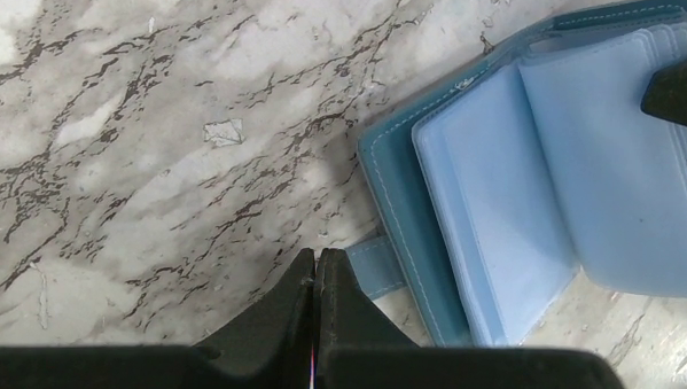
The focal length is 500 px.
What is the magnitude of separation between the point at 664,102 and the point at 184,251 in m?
0.147

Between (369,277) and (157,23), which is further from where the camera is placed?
(369,277)

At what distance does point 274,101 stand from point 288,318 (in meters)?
0.082

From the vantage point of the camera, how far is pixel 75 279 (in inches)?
5.57

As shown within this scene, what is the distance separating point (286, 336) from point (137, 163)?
0.084m

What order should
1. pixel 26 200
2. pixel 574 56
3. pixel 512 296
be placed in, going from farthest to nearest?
pixel 512 296
pixel 574 56
pixel 26 200

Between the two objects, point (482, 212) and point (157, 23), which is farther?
point (482, 212)

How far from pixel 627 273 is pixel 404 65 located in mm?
111

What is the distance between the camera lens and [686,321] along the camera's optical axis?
0.875 feet

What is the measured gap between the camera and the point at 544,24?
7.32 inches

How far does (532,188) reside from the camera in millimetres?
178

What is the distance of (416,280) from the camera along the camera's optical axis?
0.541 feet

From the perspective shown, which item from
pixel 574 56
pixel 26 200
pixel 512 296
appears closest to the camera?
pixel 26 200

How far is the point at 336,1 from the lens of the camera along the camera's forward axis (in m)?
0.155

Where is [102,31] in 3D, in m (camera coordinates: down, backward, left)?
(-0.043, -0.132, 0.064)

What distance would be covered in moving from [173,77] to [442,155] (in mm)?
81

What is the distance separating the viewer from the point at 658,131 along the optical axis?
149 millimetres

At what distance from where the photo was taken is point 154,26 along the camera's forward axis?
0.136 m

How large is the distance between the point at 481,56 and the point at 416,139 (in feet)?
0.181

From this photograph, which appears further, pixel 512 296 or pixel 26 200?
pixel 512 296

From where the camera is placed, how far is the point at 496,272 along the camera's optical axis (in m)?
0.170

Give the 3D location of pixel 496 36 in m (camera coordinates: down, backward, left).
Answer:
(-0.058, -0.181, -0.056)

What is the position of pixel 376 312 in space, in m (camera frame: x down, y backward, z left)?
(0.023, -0.095, -0.006)
